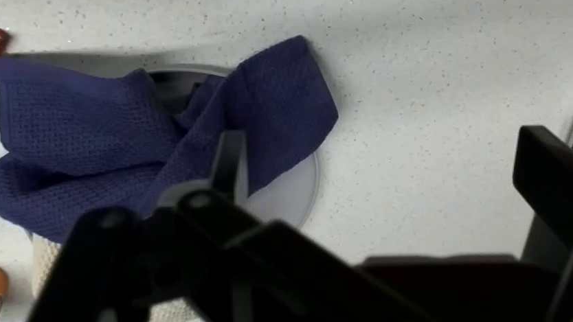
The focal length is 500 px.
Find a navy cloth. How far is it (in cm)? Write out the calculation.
Position in the image: (97, 144)
Edge pixels: (8, 151), (330, 128)
Apparent span = sqrt((330 - 8)^2 + (151 - 128)^2) = 323 px
Actual span: about 25.0 cm
Distance = focal length * actual span / apparent span = 500 * 25.0 / 323 = 38.7 cm
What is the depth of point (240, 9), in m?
0.395
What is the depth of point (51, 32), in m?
0.371
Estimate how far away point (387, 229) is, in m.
0.569
